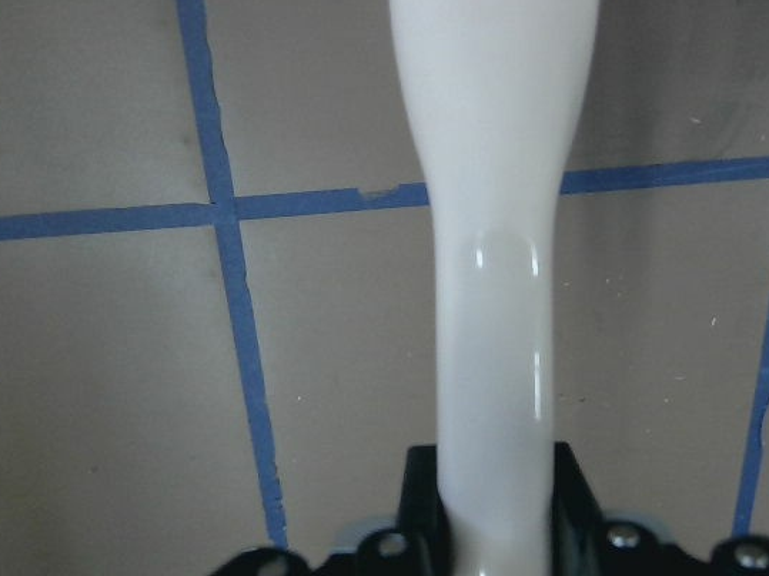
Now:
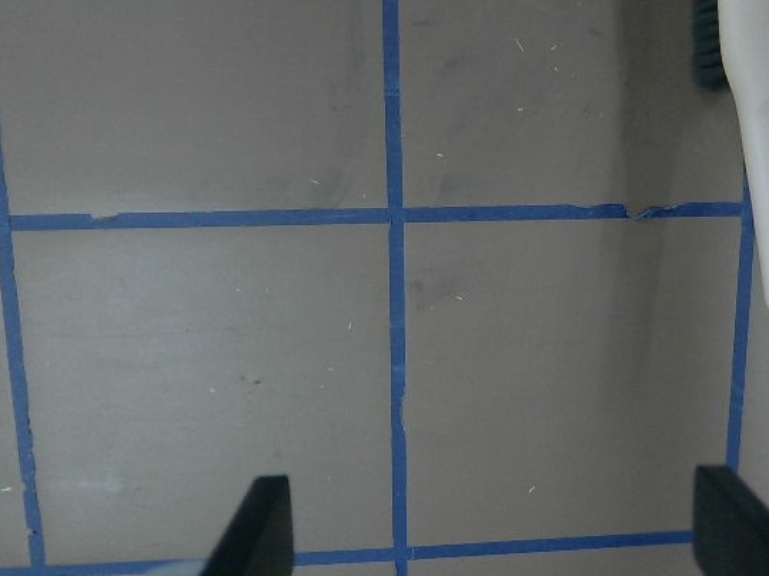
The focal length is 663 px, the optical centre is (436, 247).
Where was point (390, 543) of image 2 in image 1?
hidden
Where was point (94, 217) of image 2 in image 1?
[364, 192]
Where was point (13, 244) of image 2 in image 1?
[243, 237]
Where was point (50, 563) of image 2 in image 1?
out of view
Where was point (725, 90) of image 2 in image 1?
out of view
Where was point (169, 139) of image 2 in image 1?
hidden
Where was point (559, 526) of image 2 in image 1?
out of view
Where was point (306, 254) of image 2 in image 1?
[666, 228]
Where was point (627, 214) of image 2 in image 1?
out of view
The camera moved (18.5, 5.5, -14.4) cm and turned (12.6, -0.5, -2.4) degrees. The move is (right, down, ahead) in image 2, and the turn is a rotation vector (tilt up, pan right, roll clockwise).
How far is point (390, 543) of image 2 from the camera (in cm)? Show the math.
In image 1: hidden, so can't triangulate
Depth by eye ≈ 46.3 cm
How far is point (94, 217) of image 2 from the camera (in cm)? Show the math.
In image 1: (364, 192)
Lens distortion: small
With the camera's turn undone = (364, 192) rotated by (-12.6, 0.5, 2.4) degrees = (369, 336)
Disparity in x = 369 - 94 = 275 px
Pixels from centre = 369 - 436 = -67 px
Depth = (focal length * move right - pixels from centre * move ahead) / disparity = (663 * 18.5 - (-67) * (-14.4)) / 275 = (12265.5 - 964.8) / 275 = 11300.7 / 275 = 41.1 cm
